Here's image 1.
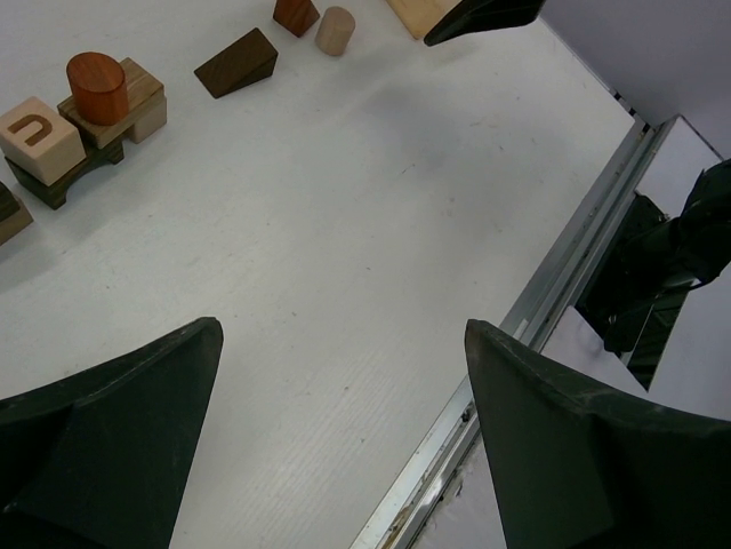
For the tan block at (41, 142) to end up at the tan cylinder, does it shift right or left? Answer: Right
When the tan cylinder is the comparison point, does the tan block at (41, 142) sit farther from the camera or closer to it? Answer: Closer
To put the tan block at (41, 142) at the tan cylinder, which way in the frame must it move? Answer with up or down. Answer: Up
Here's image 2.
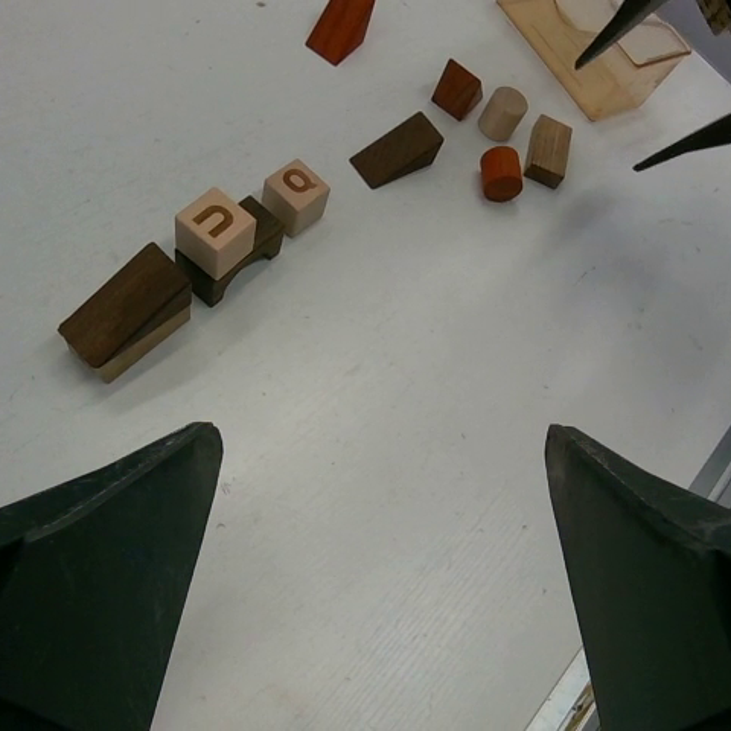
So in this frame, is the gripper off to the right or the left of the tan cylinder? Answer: Left
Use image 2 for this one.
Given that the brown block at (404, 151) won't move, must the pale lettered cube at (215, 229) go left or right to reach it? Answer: Right
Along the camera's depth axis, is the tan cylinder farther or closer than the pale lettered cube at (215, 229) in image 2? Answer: Farther
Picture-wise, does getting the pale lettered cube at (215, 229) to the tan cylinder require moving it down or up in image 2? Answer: Up
